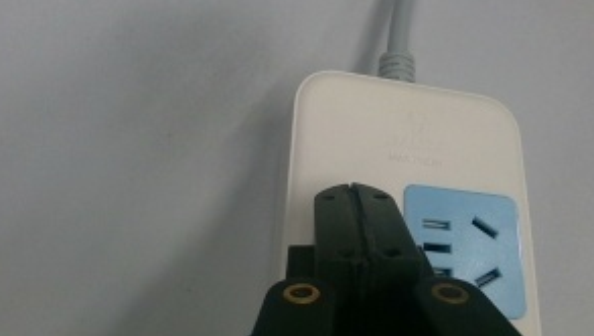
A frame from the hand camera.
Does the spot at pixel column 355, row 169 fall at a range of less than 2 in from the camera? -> Nope
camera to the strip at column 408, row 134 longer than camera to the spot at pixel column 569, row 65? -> Nope
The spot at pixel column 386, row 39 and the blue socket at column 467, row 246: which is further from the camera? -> spot at pixel column 386, row 39
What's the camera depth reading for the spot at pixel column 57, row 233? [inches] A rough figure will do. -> 5
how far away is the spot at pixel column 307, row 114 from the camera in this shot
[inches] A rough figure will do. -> 5
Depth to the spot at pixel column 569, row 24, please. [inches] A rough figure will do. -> 8
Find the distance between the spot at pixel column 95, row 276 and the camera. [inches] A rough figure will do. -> 5
